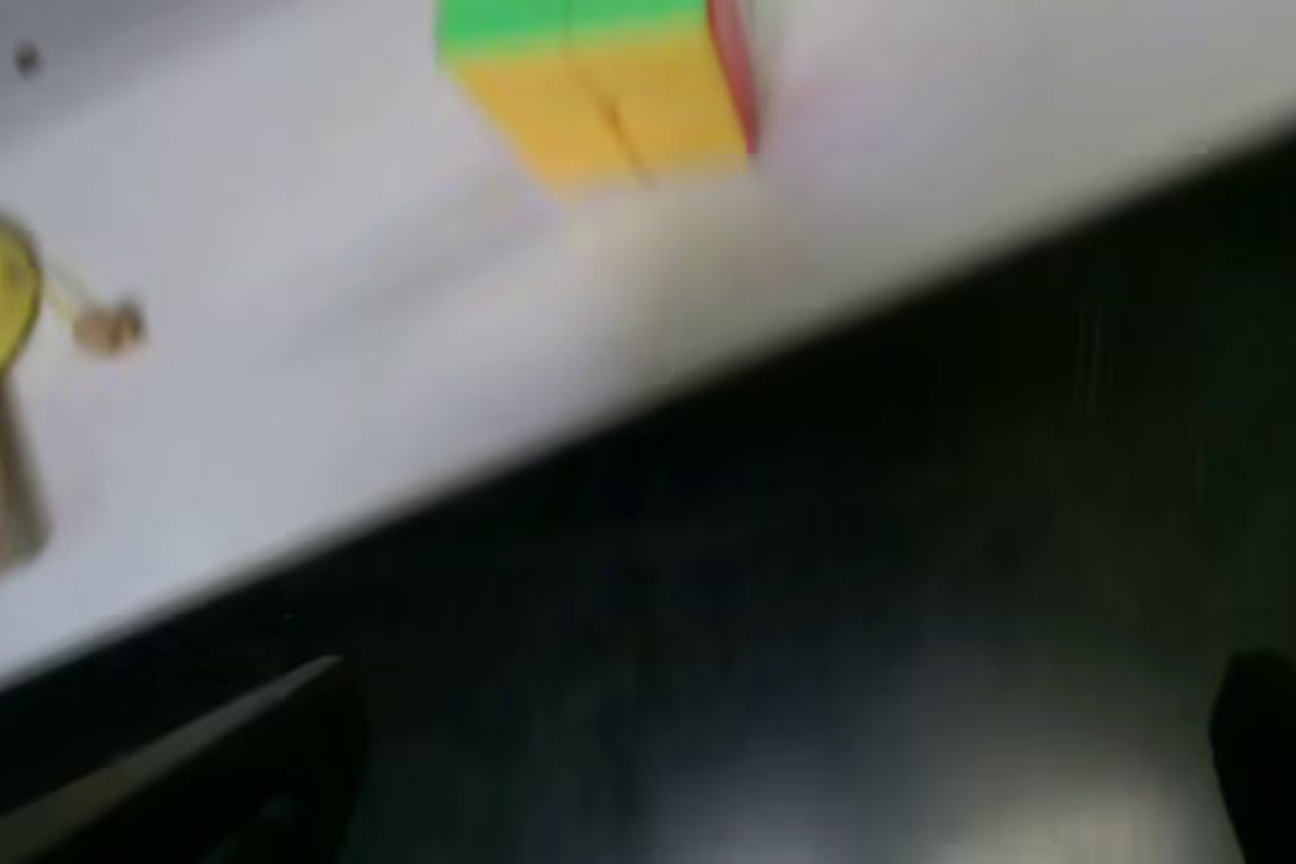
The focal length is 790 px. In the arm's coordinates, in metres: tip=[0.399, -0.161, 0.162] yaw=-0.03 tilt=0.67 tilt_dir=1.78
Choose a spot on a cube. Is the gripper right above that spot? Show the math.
Cube: pixel (608, 85)
Where the gripper would land: (835, 627)
Gap right in the image: about -0.035 m
Gap up in the image: about 0.110 m
Image right, in the arm's axes = (cos(yaw), sin(yaw)) = (cos(-0.03), sin(-0.03)) = (1.000, -0.030)
Image up, in the arm's axes = (-sin(yaw), cos(yaw)) = (0.030, 1.000)
Move = gap right * image right + gap up * image up = -0.035 * (1.000, -0.030) + 0.110 * (0.030, 1.000) = (-0.032, 0.111) m
Goal = tip + move = (0.399, -0.161) + (-0.032, 0.111) = (0.367, -0.050) m
Length of the move = sqrt((-0.032)^2 + 0.111^2) = 0.116 m
Lined up (within 0.02 m)? 0.116 >= 0.02, so no
